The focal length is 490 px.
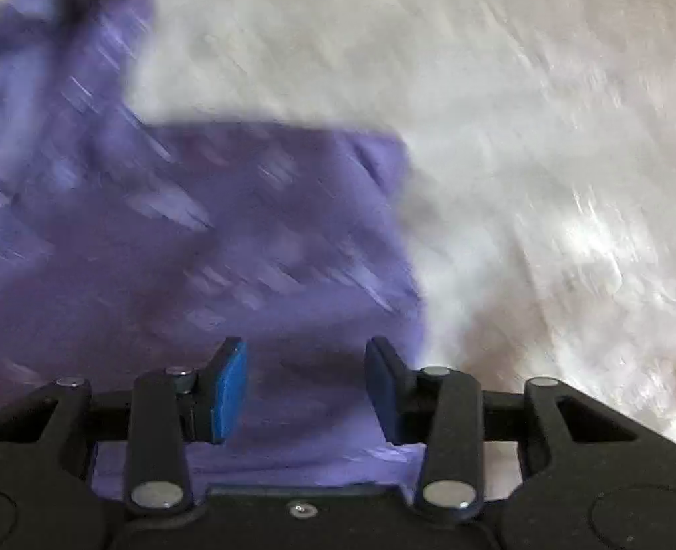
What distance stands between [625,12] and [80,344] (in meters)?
0.362

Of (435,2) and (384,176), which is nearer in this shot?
(384,176)

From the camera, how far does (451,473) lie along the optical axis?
6.5cm

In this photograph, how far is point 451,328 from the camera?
19.4 cm

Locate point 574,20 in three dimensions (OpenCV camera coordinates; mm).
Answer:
(151, -155, 255)

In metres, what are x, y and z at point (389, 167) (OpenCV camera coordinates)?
(0.024, -0.048, 0.220)

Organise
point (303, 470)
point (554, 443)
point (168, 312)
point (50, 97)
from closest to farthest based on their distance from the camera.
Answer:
point (554, 443) → point (303, 470) → point (168, 312) → point (50, 97)

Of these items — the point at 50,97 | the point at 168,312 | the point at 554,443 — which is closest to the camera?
the point at 554,443

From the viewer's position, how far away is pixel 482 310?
197 mm

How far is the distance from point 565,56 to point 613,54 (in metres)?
0.030

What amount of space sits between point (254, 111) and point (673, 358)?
0.249 meters

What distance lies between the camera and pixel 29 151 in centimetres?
26.5

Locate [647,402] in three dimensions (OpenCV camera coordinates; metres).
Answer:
(0.124, 0.052, 0.166)

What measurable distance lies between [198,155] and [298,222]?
2.80 inches

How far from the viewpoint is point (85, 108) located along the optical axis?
0.869ft

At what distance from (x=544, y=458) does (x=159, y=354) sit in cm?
15.4

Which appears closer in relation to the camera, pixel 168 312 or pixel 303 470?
pixel 303 470

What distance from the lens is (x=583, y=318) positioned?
0.188m

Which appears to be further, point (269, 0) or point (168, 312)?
point (269, 0)

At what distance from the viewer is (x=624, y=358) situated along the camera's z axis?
0.577 ft

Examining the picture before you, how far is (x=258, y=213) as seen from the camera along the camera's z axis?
0.206 m

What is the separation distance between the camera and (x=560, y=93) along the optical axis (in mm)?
238

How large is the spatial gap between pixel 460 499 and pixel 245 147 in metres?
0.199
